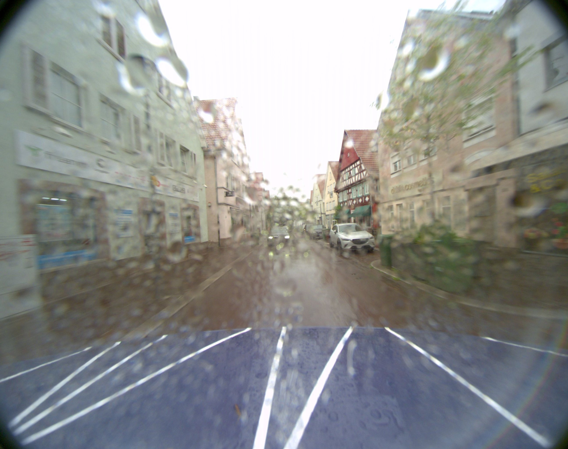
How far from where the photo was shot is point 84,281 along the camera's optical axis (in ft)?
16.6

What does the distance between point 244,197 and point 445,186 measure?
17060mm

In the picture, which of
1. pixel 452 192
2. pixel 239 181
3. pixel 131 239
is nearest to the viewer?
pixel 131 239

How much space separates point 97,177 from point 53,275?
8.72 feet

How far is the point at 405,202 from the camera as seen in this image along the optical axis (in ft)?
42.4

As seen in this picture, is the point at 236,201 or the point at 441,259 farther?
the point at 236,201

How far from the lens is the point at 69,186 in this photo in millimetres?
4862

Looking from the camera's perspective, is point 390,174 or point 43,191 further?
point 390,174

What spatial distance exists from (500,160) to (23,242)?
36.6 ft

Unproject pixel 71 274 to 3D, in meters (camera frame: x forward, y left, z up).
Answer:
(4.80, 5.13, -1.15)

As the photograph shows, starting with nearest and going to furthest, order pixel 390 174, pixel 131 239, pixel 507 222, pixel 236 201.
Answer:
pixel 131 239
pixel 507 222
pixel 390 174
pixel 236 201

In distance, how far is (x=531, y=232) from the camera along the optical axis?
6.63 meters

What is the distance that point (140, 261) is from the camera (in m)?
6.87

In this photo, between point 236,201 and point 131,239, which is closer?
point 131,239

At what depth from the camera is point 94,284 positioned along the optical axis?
5329mm

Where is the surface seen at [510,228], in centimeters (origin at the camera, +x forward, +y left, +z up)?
(708, -799, -5)

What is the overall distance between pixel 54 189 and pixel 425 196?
14.5m

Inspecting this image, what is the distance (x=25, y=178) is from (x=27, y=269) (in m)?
1.88

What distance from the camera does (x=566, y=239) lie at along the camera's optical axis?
19.2 ft

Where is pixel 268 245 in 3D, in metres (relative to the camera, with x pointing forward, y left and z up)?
(15.92, 1.35, -1.47)

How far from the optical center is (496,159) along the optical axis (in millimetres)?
5465

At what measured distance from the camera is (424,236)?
5.26 metres

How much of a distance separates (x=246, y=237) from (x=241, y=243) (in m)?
2.57
